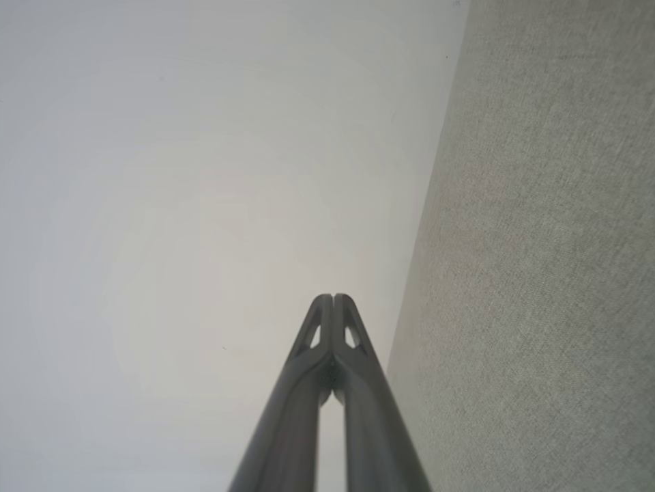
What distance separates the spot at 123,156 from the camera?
It's roughly 51.0 centimetres from the lens.
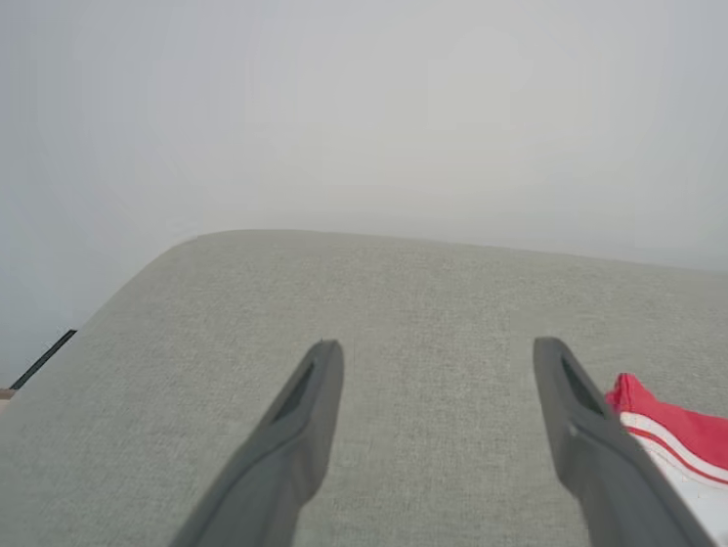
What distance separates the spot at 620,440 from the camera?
It's roughly 6.9 centimetres from the lens.
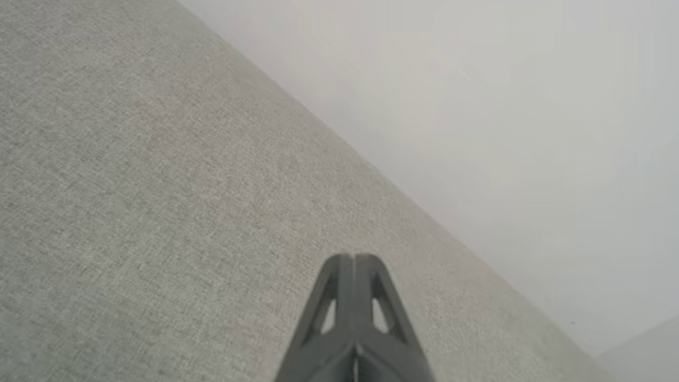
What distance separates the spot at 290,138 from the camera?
It's roughly 37.5 centimetres from the lens.
